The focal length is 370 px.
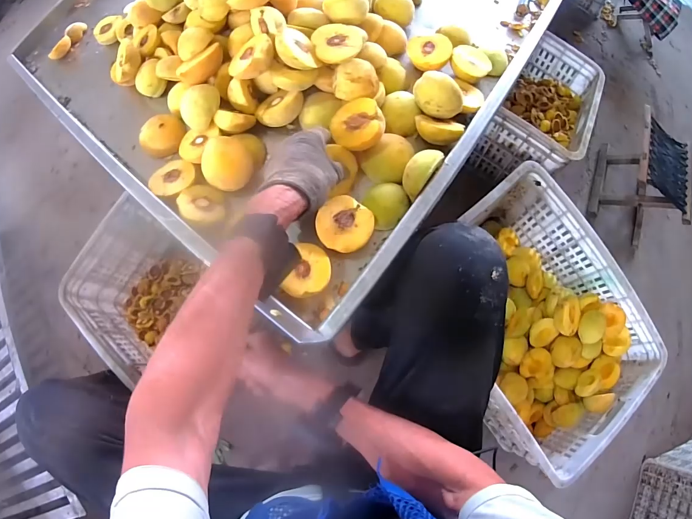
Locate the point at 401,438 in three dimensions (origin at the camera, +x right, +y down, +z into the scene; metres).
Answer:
(0.064, 0.197, 0.374)

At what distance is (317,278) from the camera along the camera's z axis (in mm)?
438

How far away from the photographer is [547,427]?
69.7 centimetres

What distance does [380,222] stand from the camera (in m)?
0.468

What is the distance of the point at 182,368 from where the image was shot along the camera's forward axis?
0.252 meters

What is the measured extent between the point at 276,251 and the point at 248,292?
0.177ft

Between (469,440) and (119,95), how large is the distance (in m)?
0.805

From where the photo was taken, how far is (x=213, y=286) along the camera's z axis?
298mm

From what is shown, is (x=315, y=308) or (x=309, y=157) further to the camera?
(x=315, y=308)

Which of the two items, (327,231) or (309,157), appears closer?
(309,157)

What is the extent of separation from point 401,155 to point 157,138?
0.364m

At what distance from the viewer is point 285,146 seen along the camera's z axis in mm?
399

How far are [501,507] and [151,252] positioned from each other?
0.873 m

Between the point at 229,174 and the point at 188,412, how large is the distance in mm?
315

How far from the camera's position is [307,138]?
0.400 meters

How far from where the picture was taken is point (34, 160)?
97.8 cm

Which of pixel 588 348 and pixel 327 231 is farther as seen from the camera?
pixel 588 348

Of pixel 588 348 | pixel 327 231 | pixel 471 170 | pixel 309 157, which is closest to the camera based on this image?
pixel 309 157

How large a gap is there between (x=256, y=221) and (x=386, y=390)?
256 mm

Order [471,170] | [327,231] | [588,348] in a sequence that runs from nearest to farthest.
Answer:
[327,231] → [588,348] → [471,170]

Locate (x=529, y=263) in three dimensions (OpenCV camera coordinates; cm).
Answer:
(40.8, 1.1, 75.6)

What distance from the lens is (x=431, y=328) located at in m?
0.381

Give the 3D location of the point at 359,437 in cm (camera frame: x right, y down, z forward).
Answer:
(1.9, 20.3, 39.1)
